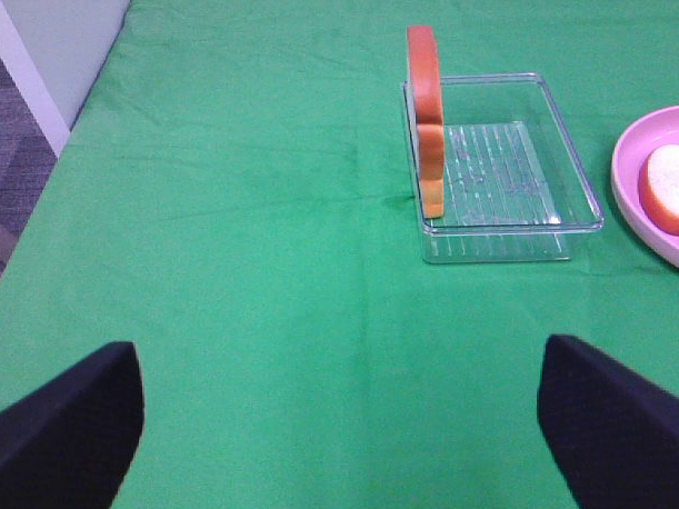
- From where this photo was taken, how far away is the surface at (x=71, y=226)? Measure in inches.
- The camera is 19.0 inches from the surface at (x=71, y=226).
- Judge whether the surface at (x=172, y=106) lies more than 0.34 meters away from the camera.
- yes
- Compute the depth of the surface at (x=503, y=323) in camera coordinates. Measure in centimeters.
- 40.9 centimeters, roughly.
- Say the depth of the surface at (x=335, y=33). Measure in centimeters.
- About 66.5 centimeters.
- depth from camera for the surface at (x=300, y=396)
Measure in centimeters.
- It's 38.1 centimeters away.
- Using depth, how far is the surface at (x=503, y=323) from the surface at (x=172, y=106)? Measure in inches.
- Roughly 16.0 inches.
